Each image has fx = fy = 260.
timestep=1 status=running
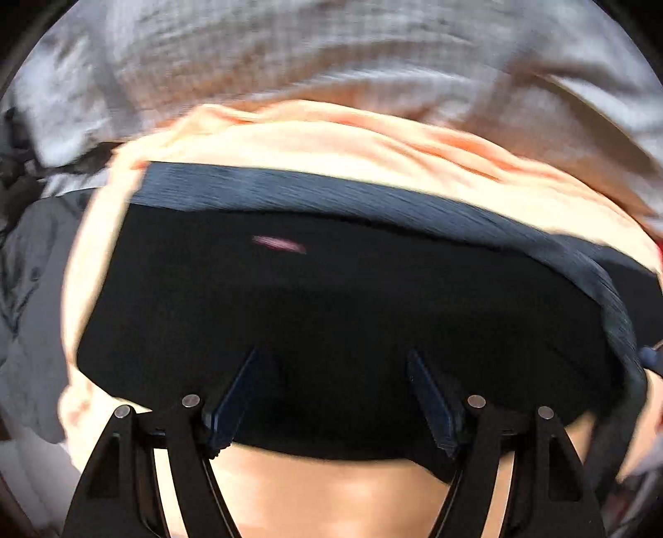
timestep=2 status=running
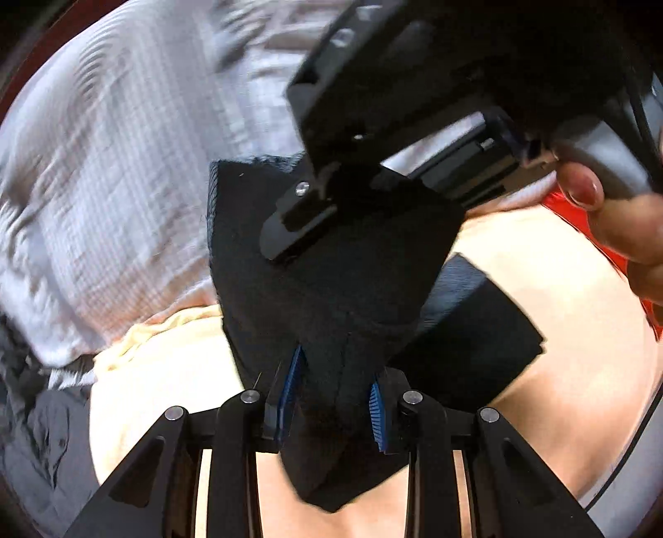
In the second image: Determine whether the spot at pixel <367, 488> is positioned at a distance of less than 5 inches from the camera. no
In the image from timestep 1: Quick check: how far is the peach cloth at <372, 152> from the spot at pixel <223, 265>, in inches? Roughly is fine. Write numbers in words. six inches
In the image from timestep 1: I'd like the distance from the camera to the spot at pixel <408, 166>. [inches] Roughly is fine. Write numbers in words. eight inches
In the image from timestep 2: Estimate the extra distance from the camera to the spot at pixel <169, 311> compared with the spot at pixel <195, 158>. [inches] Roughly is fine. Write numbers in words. four inches
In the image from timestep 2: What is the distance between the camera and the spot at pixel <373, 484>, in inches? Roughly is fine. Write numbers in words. seven inches
